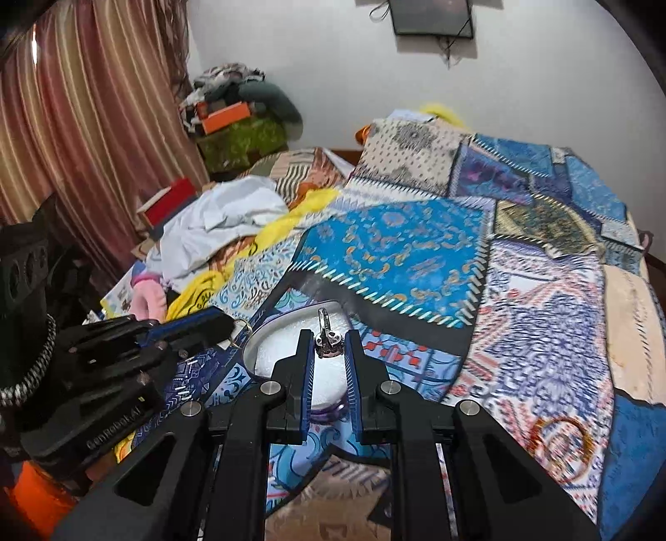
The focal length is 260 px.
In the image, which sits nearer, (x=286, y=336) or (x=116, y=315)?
(x=286, y=336)

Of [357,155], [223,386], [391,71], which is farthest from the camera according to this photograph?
[391,71]

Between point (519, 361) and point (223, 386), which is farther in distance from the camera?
point (223, 386)

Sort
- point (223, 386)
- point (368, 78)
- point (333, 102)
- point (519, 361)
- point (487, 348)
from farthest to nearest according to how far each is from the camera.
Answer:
point (333, 102)
point (368, 78)
point (223, 386)
point (487, 348)
point (519, 361)

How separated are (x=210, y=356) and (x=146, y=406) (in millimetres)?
209

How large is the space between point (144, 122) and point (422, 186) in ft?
5.68

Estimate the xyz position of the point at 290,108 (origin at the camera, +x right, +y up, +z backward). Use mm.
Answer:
(-215, 1049, -1369)

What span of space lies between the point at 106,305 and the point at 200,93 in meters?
1.50

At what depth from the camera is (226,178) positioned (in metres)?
1.57

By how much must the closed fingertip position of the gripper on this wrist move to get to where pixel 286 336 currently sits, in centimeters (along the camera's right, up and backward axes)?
(-3.5, -1.7, -9.1)

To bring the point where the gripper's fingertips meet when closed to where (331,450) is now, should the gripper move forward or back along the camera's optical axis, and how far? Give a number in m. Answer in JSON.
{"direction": "forward", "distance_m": 0.032}

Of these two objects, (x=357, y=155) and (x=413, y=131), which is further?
(x=357, y=155)

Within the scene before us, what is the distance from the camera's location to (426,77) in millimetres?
955

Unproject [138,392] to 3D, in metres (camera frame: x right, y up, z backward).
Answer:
(-0.077, -0.049, -0.078)

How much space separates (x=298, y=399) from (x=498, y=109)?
4.889 feet

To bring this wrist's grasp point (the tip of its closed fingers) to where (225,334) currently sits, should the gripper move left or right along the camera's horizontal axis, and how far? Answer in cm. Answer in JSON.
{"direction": "left", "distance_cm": 5.9}

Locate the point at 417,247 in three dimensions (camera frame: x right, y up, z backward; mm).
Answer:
(110, 33, -290)

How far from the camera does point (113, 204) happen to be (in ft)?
3.72

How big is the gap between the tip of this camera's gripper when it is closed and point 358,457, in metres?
0.10

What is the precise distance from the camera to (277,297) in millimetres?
282

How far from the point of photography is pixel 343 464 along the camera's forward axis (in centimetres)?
14.7

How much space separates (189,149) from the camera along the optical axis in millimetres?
1418

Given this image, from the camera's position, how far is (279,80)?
4.338ft

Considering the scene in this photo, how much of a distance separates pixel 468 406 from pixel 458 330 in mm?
172

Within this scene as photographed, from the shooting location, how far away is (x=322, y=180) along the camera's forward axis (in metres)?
0.93

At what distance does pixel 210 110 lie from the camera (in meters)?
1.19

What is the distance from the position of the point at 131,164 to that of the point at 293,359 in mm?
1813
